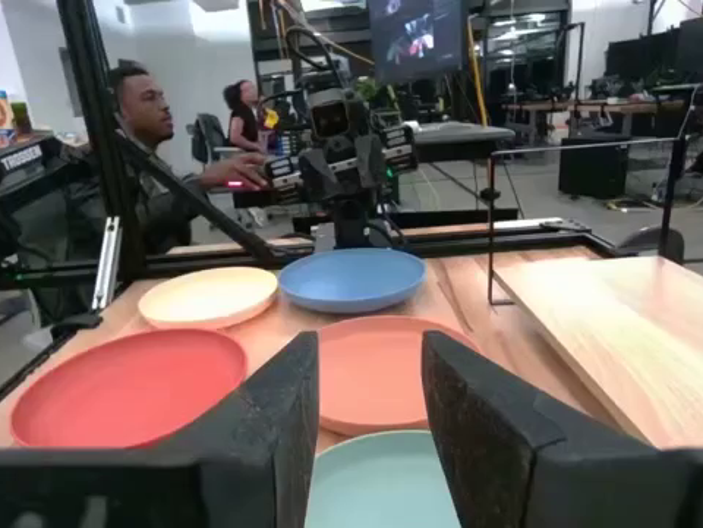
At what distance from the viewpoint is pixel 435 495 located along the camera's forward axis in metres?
0.317

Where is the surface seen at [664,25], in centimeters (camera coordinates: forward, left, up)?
(417.6, -267.3, 203.8)

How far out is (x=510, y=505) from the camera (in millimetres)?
67

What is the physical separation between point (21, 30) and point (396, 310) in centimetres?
452.7

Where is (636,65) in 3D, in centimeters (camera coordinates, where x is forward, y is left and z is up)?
(402.5, -235.3, 164.2)

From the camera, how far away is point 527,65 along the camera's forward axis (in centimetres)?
481.1

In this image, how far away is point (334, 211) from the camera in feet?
2.441

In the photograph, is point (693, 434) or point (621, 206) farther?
point (621, 206)

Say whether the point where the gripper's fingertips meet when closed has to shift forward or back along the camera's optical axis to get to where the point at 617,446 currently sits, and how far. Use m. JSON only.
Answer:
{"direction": "back", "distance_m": 0.050}

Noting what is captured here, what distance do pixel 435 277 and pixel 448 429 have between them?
2.001 ft

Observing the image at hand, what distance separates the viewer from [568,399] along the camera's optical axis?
0.404 meters

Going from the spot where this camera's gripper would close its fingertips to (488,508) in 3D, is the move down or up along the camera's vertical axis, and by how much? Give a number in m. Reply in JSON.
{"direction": "down", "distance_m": 0.019}

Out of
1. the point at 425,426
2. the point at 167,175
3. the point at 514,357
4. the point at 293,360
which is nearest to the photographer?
the point at 293,360

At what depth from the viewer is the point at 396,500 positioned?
1.032 feet

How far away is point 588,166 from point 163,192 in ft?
12.220

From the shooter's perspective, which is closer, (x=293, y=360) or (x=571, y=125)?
(x=293, y=360)

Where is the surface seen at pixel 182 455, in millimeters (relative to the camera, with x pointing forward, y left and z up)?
(35, 13, -14)

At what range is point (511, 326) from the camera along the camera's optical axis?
537 millimetres

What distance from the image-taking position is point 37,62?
12.486 feet

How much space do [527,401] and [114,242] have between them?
30.00 inches

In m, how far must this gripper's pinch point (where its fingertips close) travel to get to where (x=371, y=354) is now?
0.395

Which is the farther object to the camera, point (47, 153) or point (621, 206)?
point (621, 206)

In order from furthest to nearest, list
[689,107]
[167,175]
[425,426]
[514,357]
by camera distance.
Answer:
[689,107] > [167,175] > [514,357] > [425,426]

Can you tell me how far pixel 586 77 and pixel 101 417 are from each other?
17.359 feet

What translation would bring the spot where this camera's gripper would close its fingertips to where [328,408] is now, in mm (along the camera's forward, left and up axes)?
(303, 26, -106)

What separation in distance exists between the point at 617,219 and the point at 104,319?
3.555 meters

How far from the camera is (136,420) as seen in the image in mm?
400
